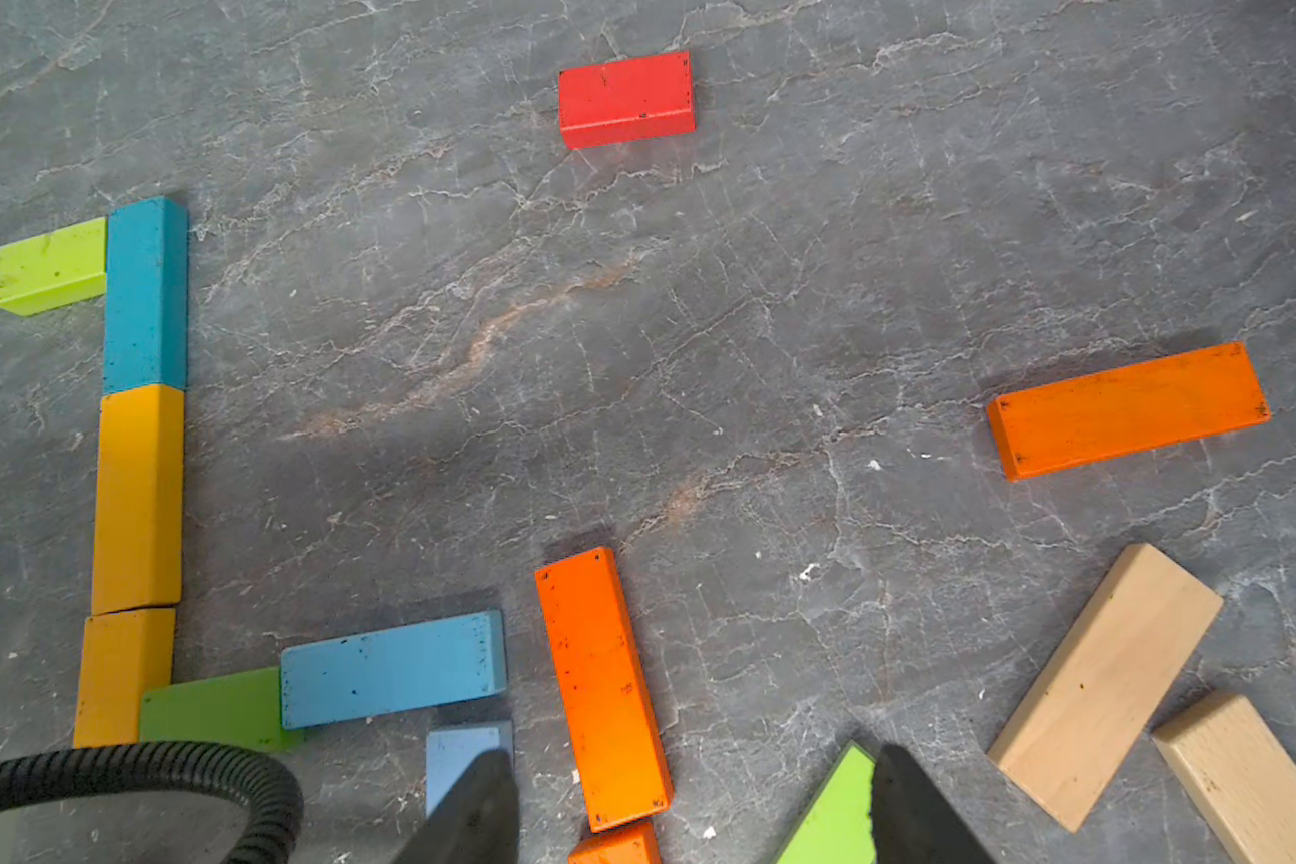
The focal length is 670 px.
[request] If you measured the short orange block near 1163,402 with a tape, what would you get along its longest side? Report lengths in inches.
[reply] 3.7 inches
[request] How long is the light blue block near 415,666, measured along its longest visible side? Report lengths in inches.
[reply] 3.6 inches
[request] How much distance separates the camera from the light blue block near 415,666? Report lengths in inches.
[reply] 10.2 inches
